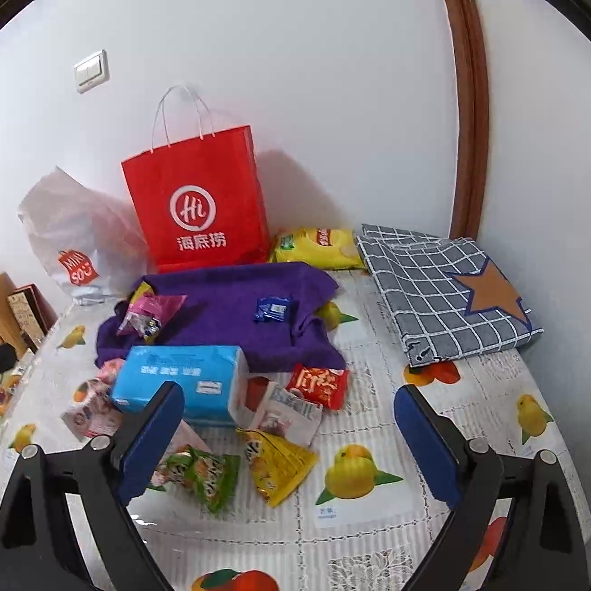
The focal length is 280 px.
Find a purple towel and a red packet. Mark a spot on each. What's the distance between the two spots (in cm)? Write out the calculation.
Purple towel: at (215, 314), depth ≈ 44.8 cm
Red packet: at (317, 384), depth ≈ 30.8 cm
Gap in the image plane ≈ 17.0 cm
Depth gap = 44.8 - 30.8 = 14.0 cm
Total distance = √(gap in the image plane² + depth gap²) = √(17.0² + 14.0²) = 22.0 cm
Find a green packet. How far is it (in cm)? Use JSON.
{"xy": [210, 474], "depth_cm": 22.2}
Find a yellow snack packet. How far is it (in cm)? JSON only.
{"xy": [281, 464], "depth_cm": 23.1}
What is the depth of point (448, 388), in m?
0.30
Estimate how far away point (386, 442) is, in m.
0.26
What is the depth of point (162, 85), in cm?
37.8
